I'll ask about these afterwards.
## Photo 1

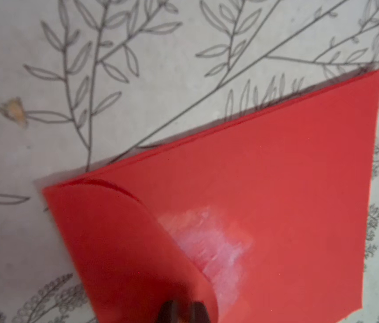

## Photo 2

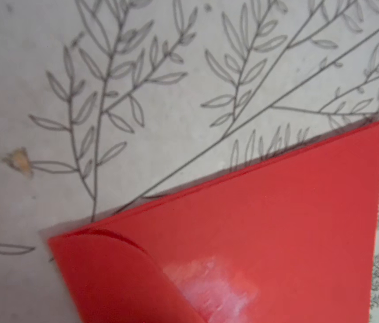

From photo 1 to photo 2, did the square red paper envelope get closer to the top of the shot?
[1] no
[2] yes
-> 1
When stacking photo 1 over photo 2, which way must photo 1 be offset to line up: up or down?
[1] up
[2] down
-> 2
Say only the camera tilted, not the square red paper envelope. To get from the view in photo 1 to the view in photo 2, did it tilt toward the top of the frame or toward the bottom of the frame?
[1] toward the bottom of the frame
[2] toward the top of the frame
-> 2
